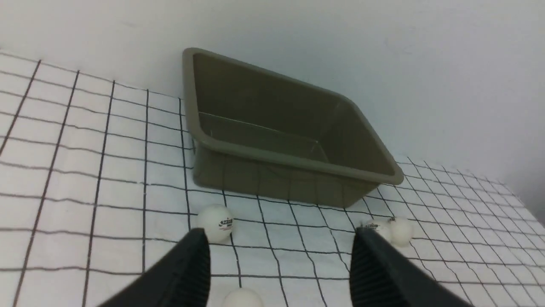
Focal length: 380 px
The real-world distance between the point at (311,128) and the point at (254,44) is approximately seventeen centimetres.
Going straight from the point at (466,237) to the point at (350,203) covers thirty centimetres.
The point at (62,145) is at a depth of forty-one centimetres.
